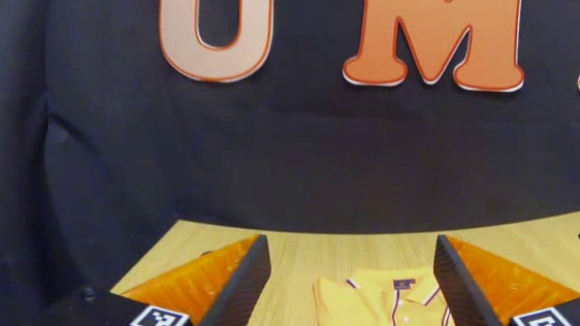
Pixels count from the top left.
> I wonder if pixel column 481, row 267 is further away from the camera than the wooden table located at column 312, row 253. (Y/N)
N.
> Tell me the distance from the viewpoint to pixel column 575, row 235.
55.1 centimeters.
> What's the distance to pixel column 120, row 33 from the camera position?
63.7 centimeters.
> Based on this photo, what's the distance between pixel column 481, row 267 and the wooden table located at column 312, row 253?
61.4 centimeters.
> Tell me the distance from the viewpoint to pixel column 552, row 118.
56.0 centimeters.
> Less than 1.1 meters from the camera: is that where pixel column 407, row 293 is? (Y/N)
Y.
